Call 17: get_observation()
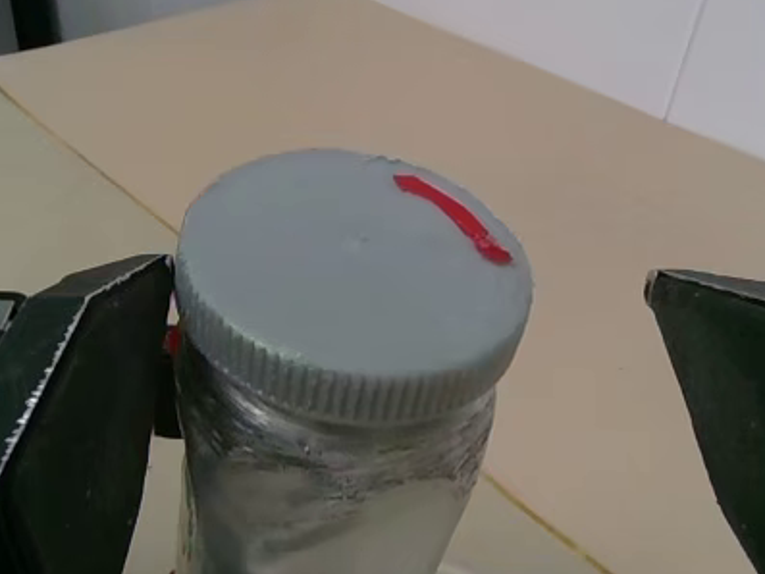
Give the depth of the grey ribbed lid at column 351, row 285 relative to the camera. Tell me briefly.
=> It's about 8.3 cm away.
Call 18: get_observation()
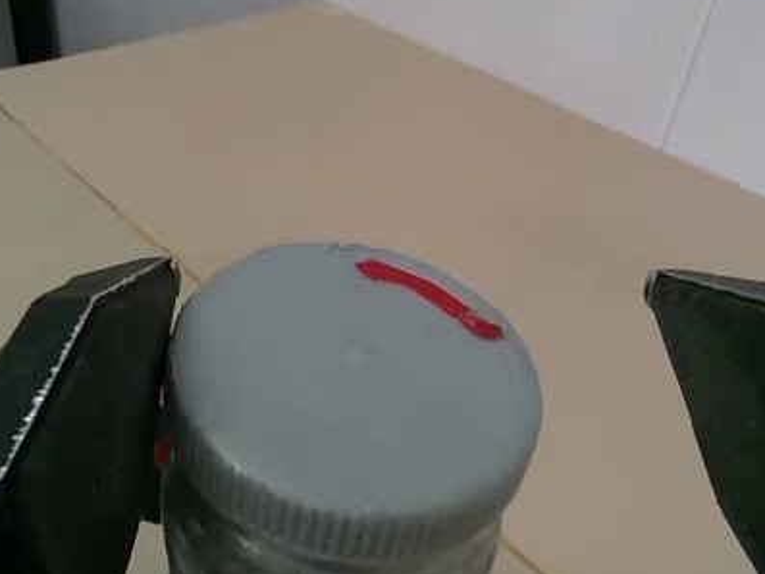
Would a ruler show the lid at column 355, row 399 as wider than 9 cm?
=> No.
